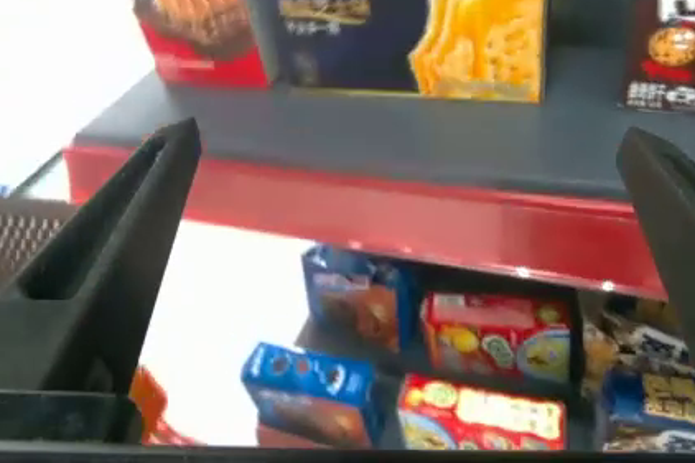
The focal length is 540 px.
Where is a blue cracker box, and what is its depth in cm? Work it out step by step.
Position in the image: (308, 388)
Opposite edges: (244, 383), (379, 409)
Size in pixels = √((379 − 244)² + (409 − 383)²) = 137 px
Actual size ≈ 15.1 cm
Distance = focal length × actual size ÷ size in pixels = 540 × 15.1 ÷ 137 = 59.5 cm
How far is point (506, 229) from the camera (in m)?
0.264
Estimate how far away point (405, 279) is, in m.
0.649
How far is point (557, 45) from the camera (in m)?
0.357
